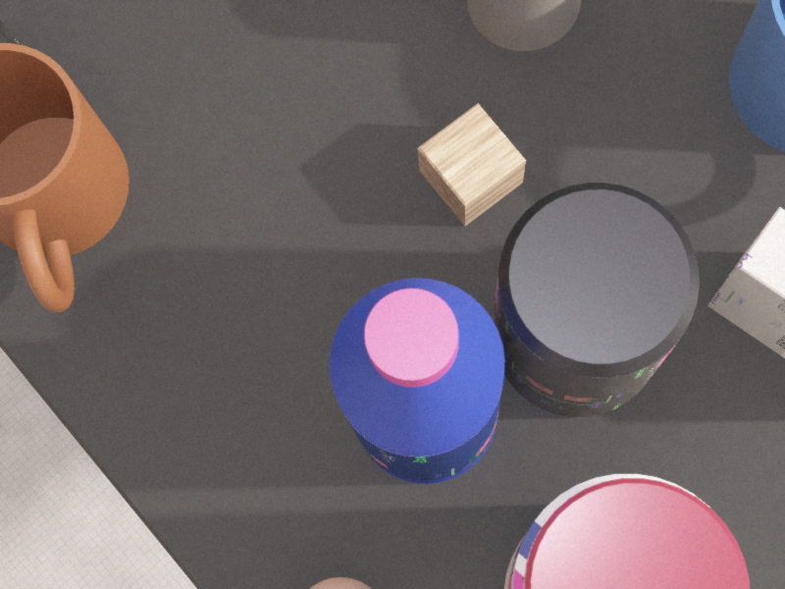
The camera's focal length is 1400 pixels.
Q: Distance of the can seen at (592, 296) from the lens?
(A) 92.9cm
(B) 51.1cm
(C) 168.8cm
(D) 28.1cm
A: B
Q: Please determine how far apart the can seen at (592, 296) and the mug seen at (70, 189) are.
(A) 38.1cm
(B) 7.5cm
(C) 12.9cm
(D) 22.2cm
A: D
Q: What is the distance between the camera and the mug seen at (70, 189)?
(A) 57.9cm
(B) 34.9cm
A: A
Q: The bottle seen at (419, 378) nearer to the lens than the cube seen at (471, 164)?
(A) No
(B) Yes
A: B
Q: What is the depth value of the point at (35, 129)?
(A) 65.1cm
(B) 139.8cm
(C) 646.1cm
(D) 300.6cm
A: A
Q: If you measured straight from the cube seen at (471, 164) to the bottle seen at (419, 378) with a ruler, what would you get?
(A) 9.0cm
(B) 18.1cm
A: B
Q: does the point at (705, 255) exceed 40cm in distance from the camera
(A) No
(B) Yes
A: B
Q: farther from camera: the point at (659, 587) or the point at (681, 210)?
(A) the point at (681, 210)
(B) the point at (659, 587)
A: A
